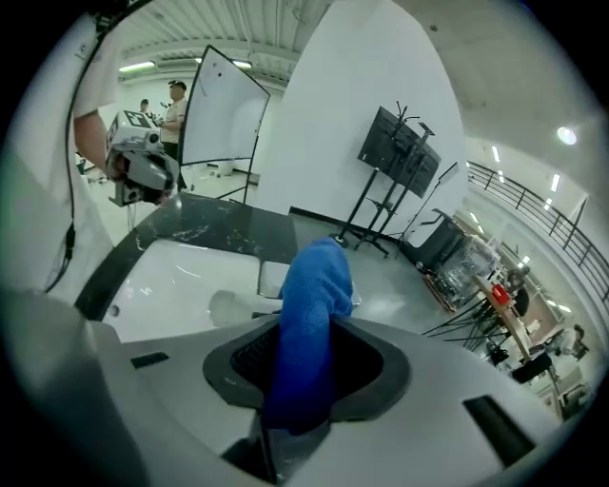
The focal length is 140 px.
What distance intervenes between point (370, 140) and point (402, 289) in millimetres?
1792

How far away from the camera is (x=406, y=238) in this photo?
2435mm

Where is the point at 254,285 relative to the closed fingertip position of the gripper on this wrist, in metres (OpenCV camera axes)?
(-0.109, 0.035, 0.194)

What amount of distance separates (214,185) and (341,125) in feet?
8.764

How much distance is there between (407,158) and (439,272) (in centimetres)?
175.7

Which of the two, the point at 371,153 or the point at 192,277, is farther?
the point at 371,153

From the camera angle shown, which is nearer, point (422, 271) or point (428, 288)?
point (428, 288)

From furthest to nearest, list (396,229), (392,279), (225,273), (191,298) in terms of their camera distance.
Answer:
(396,229) → (392,279) → (225,273) → (191,298)

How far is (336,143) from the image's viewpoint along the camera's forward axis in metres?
1.500

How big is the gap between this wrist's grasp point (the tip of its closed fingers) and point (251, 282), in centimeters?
23.0

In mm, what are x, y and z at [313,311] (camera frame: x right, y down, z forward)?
(4, 39, 81)

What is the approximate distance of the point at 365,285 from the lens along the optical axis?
1358 mm

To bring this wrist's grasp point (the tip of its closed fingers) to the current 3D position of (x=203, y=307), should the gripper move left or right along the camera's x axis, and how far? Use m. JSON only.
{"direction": "left", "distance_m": 0.184}

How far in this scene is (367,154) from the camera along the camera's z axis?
1.429m

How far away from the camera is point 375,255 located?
1959 millimetres

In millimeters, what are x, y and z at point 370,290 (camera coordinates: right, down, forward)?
(623, 441, 1324)

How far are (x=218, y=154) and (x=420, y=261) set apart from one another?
3.261m

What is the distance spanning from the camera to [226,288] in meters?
0.267

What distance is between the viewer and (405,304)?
1323 mm

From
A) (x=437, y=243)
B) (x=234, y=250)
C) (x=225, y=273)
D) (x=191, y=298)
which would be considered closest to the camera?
(x=191, y=298)

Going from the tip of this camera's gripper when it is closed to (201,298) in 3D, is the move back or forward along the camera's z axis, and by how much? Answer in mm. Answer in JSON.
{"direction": "forward", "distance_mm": 122}

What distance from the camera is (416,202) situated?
2063mm

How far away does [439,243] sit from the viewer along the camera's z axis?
6.258ft

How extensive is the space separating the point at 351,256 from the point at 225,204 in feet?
4.924

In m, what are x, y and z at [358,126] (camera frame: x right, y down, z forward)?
(0.606, -1.433, 1.373)

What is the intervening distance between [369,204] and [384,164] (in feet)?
2.367
